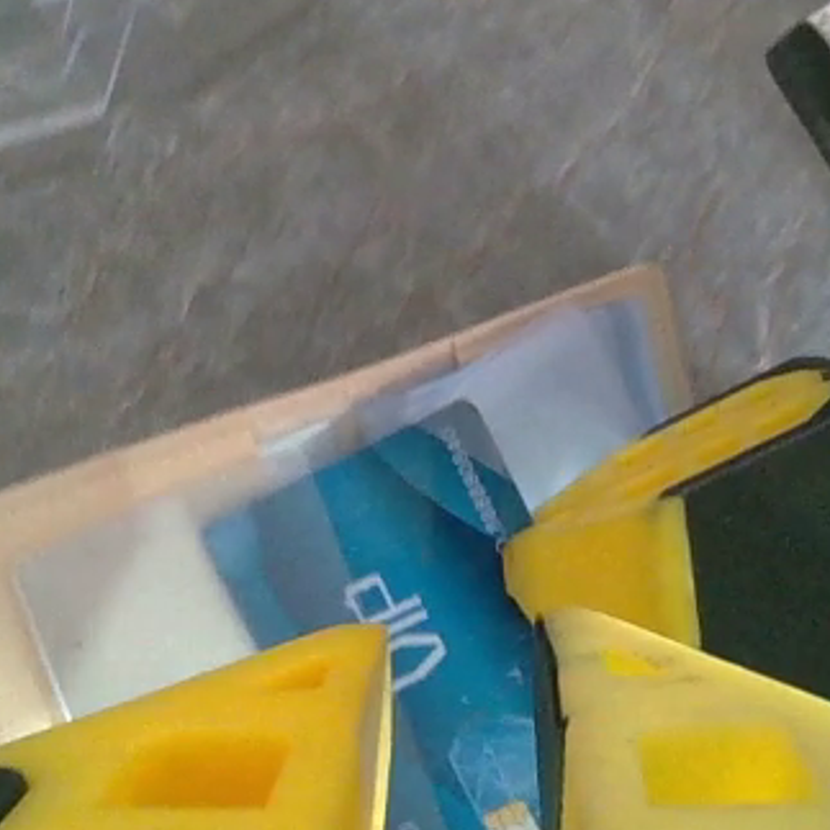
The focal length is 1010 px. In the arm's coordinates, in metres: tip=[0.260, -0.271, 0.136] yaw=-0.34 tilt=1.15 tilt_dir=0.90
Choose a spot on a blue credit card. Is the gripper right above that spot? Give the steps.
Blue credit card: at (389, 561)
Spot straight below the gripper: (70, 810)
Gap right in the picture ≈ 0.033 m
Gap up in the picture ≈ 0.036 m
Picture right, in the arm's axes = (cos(yaw), sin(yaw)) = (cos(-0.34), sin(-0.34)) = (0.943, -0.333)
Picture up, in the arm's axes = (-sin(yaw), cos(yaw)) = (0.333, 0.943)
Move = gap right * picture right + gap up * picture up = 0.033 * (0.943, -0.333) + 0.036 * (0.333, 0.943) = (0.043, 0.023) m
Goal = tip + move = (0.260, -0.271) + (0.043, 0.023) = (0.303, -0.248) m
Distance to move = sqrt(0.043^2 + 0.023^2) = 0.049 m
Lined up (within 0.02 m)? 0.049 >= 0.02, so no
